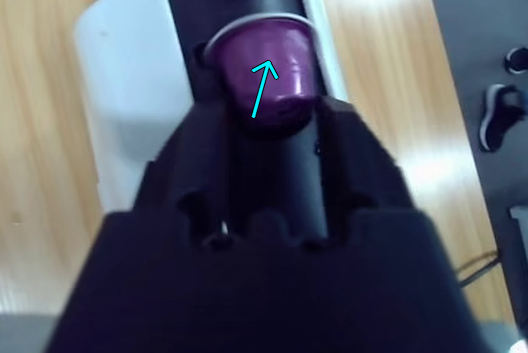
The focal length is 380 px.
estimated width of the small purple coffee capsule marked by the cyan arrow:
0.029 metres
